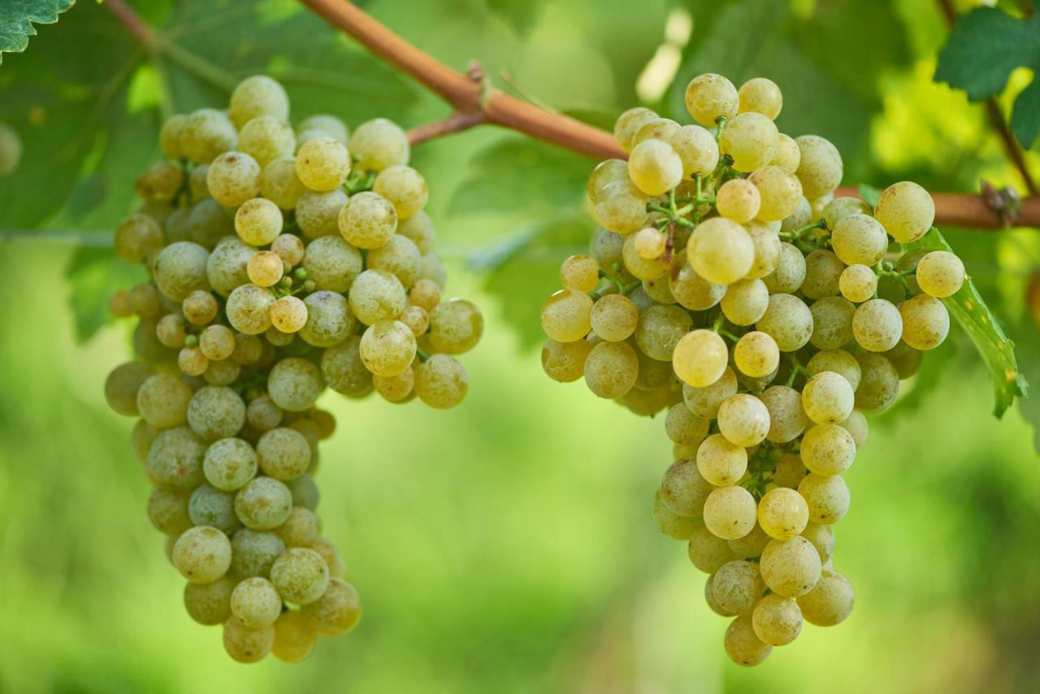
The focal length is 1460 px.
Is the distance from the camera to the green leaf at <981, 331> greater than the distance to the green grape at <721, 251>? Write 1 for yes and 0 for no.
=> 1
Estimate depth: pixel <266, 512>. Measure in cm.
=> Roughly 38.7 cm.
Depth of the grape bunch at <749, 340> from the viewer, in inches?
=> Roughly 13.7 in.
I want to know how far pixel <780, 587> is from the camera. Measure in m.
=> Roughly 0.351 m.
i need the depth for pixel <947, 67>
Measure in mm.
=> Roughly 473 mm.
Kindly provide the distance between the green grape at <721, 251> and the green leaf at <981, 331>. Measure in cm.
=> Roughly 9.4 cm.
